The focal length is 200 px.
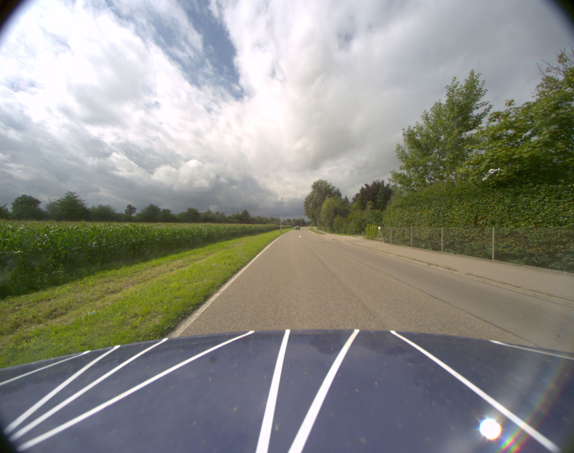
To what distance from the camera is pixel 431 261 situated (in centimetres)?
792

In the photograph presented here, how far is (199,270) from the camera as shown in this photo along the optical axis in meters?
8.00

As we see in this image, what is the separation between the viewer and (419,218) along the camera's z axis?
1173 centimetres

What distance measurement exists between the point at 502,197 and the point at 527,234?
4.81 feet

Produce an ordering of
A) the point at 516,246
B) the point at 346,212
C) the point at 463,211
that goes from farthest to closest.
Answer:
1. the point at 346,212
2. the point at 463,211
3. the point at 516,246

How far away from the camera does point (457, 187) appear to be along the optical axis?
9338mm

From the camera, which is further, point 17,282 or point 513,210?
point 513,210

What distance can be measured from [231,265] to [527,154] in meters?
10.3

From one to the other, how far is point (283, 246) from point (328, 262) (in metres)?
8.14

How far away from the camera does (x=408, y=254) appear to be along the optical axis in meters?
10.3

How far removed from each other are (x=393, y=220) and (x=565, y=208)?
29.9ft

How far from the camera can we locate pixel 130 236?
439 inches

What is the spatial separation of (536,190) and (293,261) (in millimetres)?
8357

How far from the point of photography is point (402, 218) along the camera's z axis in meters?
13.4

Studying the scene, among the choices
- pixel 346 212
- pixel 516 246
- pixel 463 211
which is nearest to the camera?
pixel 516 246

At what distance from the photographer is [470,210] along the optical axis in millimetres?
8485

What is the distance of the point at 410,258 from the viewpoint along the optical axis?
29.1 ft

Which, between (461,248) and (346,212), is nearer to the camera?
(461,248)

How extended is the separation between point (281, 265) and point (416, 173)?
11.0 m

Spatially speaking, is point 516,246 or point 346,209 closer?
point 516,246

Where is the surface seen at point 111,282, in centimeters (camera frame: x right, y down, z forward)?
(-597, 192, 695)

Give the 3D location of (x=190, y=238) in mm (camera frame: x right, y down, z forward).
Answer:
(-8241, 1072, 17484)

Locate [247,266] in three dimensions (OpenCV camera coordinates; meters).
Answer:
(-1.73, 1.72, 8.85)
